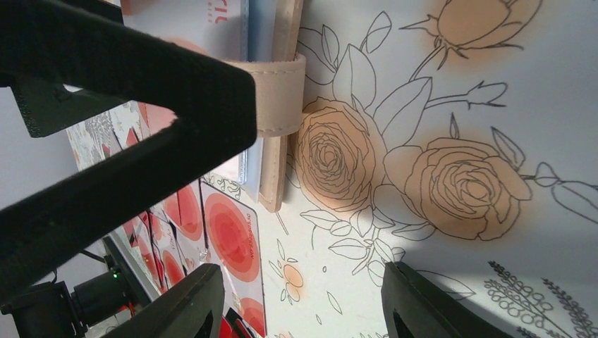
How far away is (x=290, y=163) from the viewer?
117mm

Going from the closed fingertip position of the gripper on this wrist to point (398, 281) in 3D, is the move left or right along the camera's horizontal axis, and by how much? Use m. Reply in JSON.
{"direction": "right", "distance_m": 0.025}

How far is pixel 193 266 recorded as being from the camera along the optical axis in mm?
236

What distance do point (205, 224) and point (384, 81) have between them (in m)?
0.151

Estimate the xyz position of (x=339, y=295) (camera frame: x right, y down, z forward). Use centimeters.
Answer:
(1.5, 4.8, 11.8)

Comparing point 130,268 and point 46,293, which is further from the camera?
point 130,268

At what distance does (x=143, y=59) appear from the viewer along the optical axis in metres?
0.047

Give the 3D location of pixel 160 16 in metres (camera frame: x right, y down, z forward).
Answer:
(-0.055, -0.061, 0.118)

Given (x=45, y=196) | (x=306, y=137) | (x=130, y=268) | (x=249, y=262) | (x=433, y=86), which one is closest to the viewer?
(x=45, y=196)

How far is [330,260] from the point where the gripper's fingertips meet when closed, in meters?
0.023

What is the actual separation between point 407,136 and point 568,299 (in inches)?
1.93

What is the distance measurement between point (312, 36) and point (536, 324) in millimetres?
95

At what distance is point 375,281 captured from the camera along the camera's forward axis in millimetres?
102

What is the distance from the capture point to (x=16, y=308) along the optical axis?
0.350m

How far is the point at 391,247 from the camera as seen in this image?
93mm

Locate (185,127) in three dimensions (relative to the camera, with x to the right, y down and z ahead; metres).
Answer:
(-0.021, -0.008, 0.054)

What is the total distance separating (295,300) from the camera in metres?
0.143

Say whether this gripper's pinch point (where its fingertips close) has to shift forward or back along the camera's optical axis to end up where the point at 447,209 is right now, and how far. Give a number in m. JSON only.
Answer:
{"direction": "back", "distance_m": 0.018}

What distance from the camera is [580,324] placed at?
64mm

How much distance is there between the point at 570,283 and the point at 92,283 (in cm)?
52.5

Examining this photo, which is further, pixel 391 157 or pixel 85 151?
pixel 85 151

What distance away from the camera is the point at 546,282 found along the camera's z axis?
0.216 feet

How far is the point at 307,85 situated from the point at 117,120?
0.810 ft

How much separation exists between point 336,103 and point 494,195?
0.162 feet

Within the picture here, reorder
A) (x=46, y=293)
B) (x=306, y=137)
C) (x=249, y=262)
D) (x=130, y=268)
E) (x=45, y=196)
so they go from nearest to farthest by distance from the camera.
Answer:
1. (x=45, y=196)
2. (x=306, y=137)
3. (x=249, y=262)
4. (x=46, y=293)
5. (x=130, y=268)

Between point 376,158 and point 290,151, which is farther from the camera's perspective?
point 290,151

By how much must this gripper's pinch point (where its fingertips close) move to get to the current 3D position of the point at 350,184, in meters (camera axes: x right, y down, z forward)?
(0.014, -0.030, 0.003)
